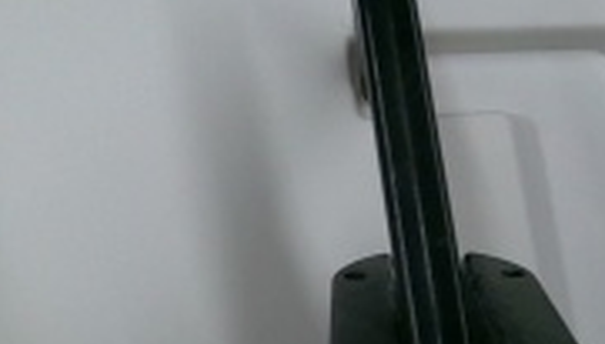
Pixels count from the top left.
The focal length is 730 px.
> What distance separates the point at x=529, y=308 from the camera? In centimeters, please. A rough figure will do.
Close to 9 centimeters.
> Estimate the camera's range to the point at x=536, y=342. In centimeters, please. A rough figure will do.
The point at x=536, y=342 sits about 8 centimeters away.
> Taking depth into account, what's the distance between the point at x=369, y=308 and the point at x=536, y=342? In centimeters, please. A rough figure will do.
Straight line: 2 centimeters.
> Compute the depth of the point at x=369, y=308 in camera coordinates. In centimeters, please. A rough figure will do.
I'd estimate 9 centimeters.
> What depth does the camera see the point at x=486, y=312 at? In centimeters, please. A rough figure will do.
I'd estimate 9 centimeters.
